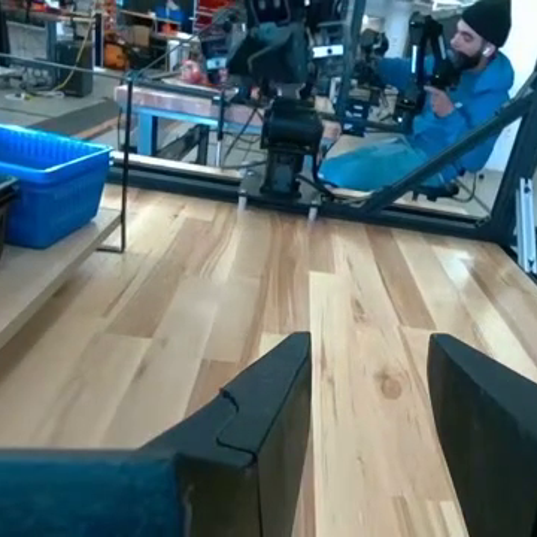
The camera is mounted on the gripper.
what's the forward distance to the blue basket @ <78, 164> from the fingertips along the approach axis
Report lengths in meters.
0.310 meters
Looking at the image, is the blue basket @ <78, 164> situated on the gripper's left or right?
left
